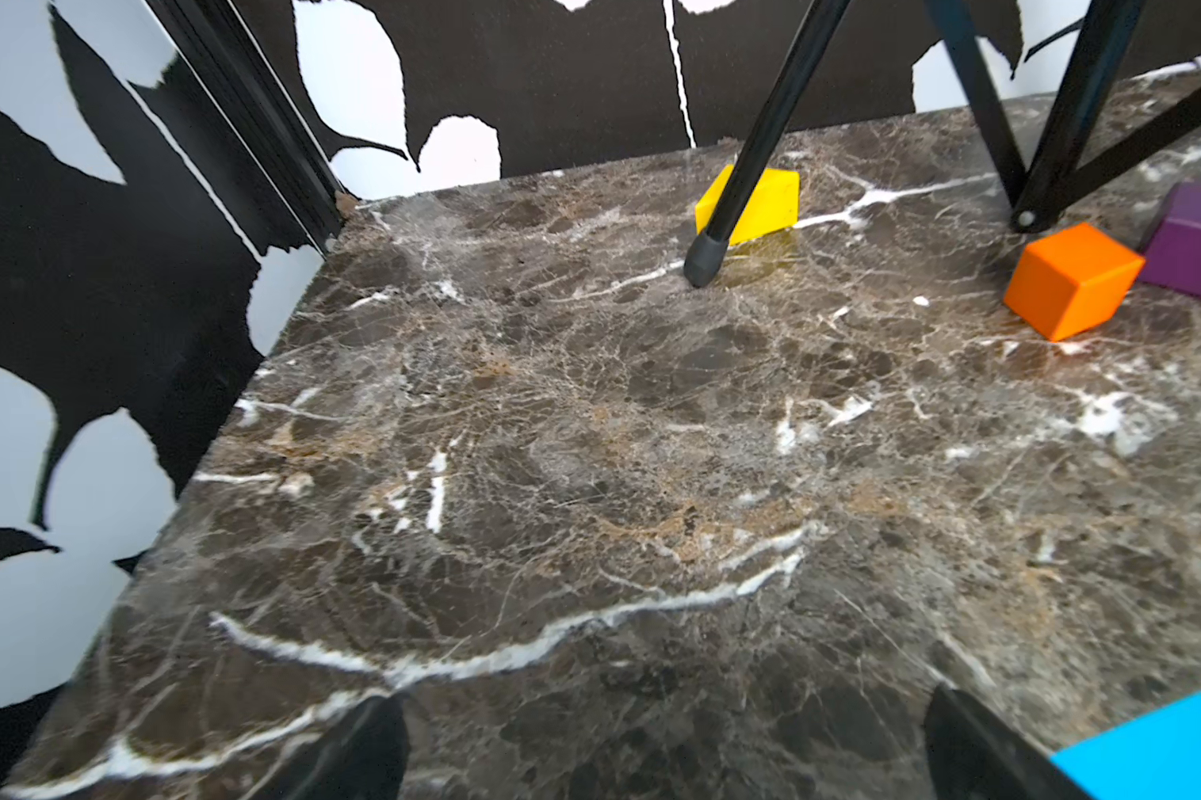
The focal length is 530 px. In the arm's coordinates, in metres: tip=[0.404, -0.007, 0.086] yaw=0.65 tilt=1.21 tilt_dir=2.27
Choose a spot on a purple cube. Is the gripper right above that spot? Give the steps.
Purple cube: at (1200, 236)
Spot straight below the gripper: (697, 791)
Offset right in the image ≈ 0.216 m
Offset up in the image ≈ 0.165 m
Image right, in the arm's axes = (cos(yaw), sin(yaw)) = (cos(0.65), sin(0.65)) = (0.796, 0.605)
Image up, in the arm's axes = (-sin(yaw), cos(yaw)) = (-0.605, 0.796)
Move = offset right * image right + offset up * image up = 0.216 * (0.796, 0.605) + 0.165 * (-0.605, 0.796) = (0.072, 0.262) m
Target = tip + move = (0.404, -0.007) + (0.072, 0.262) = (0.476, 0.255) m
Length of the move = sqrt(0.072^2 + 0.262^2) = 0.272 m
Lined up (within 0.02 m)? 0.272 >= 0.02, so no
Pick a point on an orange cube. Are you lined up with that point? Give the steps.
Orange cube: at (1076, 282)
Spot straight below the gripper: (697, 791)
Offset right in the image ≈ 0.158 m
Offset up in the image ≈ 0.145 m
Image right, in the arm's axes = (cos(yaw), sin(yaw)) = (cos(0.65), sin(0.65)) = (0.796, 0.605)
Image up, in the arm's axes = (-sin(yaw), cos(yaw)) = (-0.605, 0.796)
Move = offset right * image right + offset up * image up = 0.158 * (0.796, 0.605) + 0.145 * (-0.605, 0.796) = (0.038, 0.211) m
Target = tip + move = (0.404, -0.007) + (0.038, 0.211) = (0.442, 0.204) m
Length of the move = sqrt(0.038^2 + 0.211^2) = 0.214 m
Lined up (within 0.02 m)? 0.214 >= 0.02, so no
